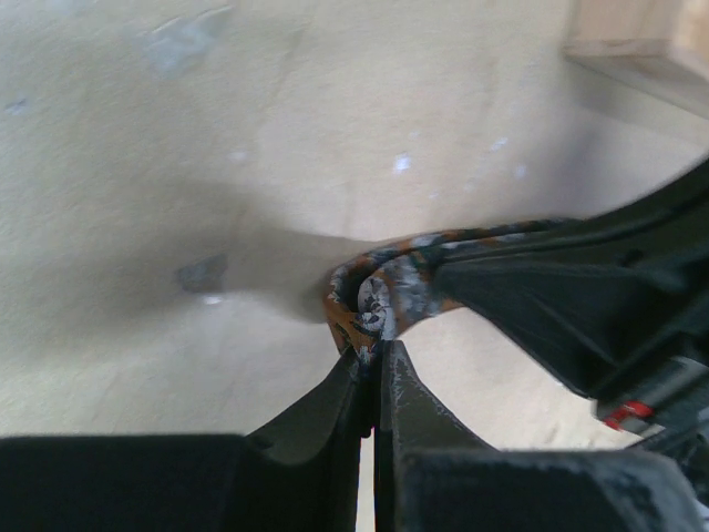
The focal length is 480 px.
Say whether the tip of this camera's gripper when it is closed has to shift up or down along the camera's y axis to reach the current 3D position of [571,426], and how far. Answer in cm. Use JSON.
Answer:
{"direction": "down", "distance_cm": 9.5}

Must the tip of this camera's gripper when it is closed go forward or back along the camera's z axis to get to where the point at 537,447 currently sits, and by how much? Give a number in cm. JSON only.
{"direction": "back", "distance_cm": 11.6}

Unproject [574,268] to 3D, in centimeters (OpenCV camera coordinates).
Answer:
(7.8, 0.1, 16.1)

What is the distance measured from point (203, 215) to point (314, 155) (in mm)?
42

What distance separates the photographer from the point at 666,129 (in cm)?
28.0

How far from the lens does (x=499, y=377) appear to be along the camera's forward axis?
0.892 feet

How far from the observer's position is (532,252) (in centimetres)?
17.8

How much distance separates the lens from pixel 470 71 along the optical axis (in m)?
0.189

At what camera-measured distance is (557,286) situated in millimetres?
170

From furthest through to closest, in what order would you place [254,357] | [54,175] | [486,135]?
[486,135]
[254,357]
[54,175]

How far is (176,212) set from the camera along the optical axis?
0.496 ft

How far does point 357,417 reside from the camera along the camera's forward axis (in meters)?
0.089

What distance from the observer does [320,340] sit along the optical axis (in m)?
0.196

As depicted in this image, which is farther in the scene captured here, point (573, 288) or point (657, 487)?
point (573, 288)

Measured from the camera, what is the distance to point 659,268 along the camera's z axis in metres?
0.138

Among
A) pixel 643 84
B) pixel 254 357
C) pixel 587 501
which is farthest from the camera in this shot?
pixel 643 84

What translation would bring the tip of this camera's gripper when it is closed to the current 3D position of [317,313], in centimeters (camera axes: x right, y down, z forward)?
(-2.2, -0.8, 4.3)

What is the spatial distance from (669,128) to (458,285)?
0.205 m

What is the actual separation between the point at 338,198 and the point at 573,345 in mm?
109

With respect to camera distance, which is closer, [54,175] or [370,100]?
[54,175]

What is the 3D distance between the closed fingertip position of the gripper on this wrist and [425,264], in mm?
59

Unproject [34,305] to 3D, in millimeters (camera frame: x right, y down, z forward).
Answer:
(-88, 11, 141)

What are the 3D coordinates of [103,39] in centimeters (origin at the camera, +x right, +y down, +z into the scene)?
(-6.4, -5.8, 12.8)

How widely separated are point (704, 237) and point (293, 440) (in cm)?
12.8

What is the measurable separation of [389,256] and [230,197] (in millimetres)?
68

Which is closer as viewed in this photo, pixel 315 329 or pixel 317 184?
pixel 317 184
